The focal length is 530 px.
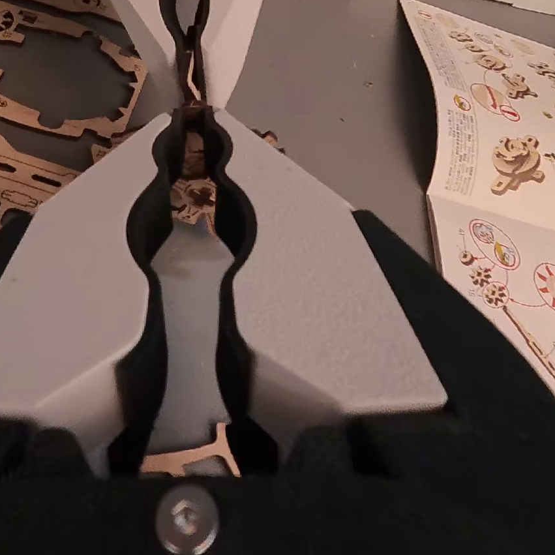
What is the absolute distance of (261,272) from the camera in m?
0.085

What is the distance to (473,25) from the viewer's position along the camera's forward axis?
31.8 centimetres

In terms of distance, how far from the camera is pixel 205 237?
19.3cm

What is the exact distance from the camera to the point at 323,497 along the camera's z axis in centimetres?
6.0

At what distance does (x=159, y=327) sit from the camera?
0.078 meters

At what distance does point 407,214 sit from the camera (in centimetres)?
23.7

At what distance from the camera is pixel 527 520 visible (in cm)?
6.5
